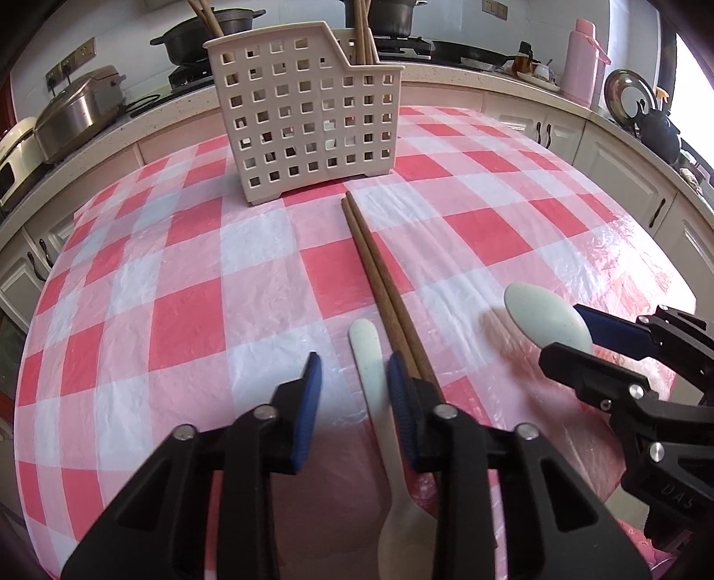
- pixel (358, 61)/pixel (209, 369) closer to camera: Pixel (209, 369).
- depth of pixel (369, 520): 9cm.
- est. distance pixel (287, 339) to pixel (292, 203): 13cm.
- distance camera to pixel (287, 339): 14cm.
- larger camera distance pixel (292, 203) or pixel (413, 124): Pixel (413, 124).
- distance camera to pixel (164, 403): 12cm.
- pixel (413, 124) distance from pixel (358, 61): 20cm.
